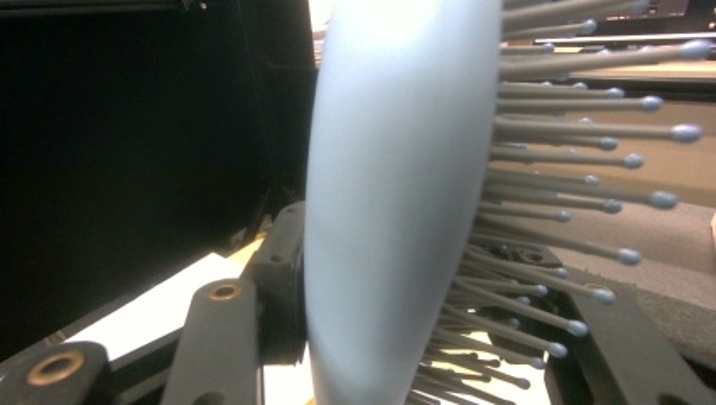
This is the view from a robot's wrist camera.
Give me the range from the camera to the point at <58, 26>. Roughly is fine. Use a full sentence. The point at <58, 26> sits 37 in from the camera.
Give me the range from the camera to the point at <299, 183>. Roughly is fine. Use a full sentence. The point at <299, 183> sits 61 in from the camera.
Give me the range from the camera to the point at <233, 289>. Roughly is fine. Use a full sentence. The point at <233, 289> sits 3 in from the camera.
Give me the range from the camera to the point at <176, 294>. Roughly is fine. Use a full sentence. The point at <176, 294> sits 19 in from the camera.
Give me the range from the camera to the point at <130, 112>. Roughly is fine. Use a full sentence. The point at <130, 112> sits 44 in from the camera.
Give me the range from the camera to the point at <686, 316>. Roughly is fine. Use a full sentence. The point at <686, 316> sits 45 in from the camera.
